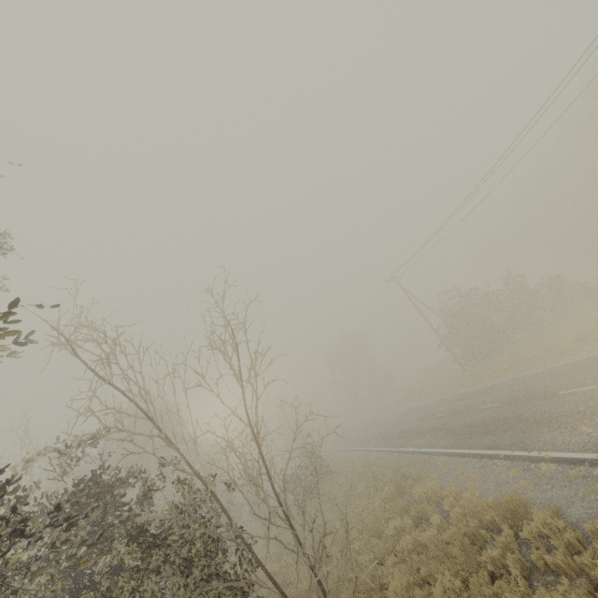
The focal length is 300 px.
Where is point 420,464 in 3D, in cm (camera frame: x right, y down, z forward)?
(604, 821, 1480)

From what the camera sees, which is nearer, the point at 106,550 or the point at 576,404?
the point at 106,550

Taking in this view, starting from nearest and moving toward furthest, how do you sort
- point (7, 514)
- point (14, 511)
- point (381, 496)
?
point (14, 511)
point (7, 514)
point (381, 496)

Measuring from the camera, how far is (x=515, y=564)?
20.0 ft

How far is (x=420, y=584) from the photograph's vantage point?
24.8 feet

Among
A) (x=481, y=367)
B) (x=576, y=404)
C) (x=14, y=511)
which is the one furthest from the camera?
(x=481, y=367)

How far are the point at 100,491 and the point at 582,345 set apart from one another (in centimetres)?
2174

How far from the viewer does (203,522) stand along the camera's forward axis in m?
7.19

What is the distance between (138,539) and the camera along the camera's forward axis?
6602 millimetres

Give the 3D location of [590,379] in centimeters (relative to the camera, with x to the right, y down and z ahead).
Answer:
(1078, 299, 1107)

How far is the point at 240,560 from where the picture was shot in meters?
7.49

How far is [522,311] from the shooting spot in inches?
997

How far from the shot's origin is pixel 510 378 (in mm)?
17984

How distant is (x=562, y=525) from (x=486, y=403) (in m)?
11.6

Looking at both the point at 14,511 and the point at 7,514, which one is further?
the point at 7,514

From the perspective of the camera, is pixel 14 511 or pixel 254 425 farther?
pixel 254 425

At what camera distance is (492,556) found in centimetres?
662

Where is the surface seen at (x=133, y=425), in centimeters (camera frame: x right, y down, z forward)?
(-1370, 1046, 2470)
